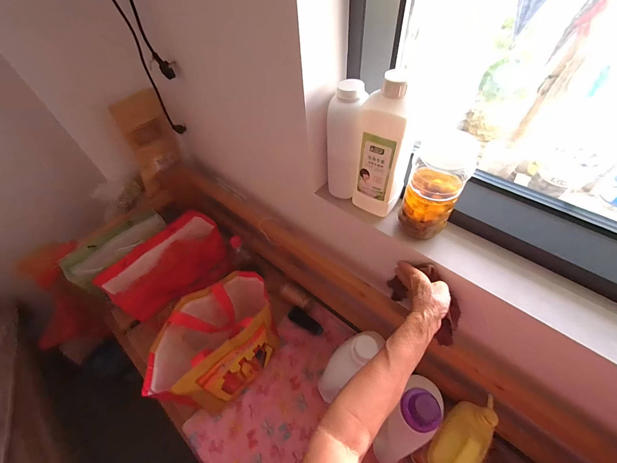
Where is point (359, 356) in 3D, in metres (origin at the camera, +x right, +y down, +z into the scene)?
(0.101, 0.247, 0.524)

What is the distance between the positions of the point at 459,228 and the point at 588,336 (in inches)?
8.42

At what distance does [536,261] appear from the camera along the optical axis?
42.2 centimetres

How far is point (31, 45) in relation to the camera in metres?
0.554

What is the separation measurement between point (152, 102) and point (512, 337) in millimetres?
1007

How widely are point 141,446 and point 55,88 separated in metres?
1.250

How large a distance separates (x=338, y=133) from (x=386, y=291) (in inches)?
13.75

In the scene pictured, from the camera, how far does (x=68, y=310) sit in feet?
2.896

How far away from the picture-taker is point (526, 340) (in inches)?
19.19

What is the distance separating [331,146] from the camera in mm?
473

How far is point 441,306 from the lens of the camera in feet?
1.212

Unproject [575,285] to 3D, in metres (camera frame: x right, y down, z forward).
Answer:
(0.396, 0.080, 0.394)

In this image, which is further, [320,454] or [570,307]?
[570,307]

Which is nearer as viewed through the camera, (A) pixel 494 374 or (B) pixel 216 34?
(A) pixel 494 374

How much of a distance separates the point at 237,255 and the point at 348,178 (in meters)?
0.458

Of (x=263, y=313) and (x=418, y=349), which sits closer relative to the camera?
(x=418, y=349)

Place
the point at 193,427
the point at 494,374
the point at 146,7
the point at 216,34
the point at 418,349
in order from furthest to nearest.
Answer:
the point at 193,427, the point at 216,34, the point at 146,7, the point at 494,374, the point at 418,349

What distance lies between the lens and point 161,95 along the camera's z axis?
2.424ft

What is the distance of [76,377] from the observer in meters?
0.937

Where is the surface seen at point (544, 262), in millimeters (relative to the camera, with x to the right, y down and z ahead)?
(370, 48, 416)

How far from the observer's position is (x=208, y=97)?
0.687 m

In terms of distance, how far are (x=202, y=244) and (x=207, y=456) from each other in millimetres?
526

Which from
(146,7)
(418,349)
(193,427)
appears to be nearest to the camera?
(418,349)
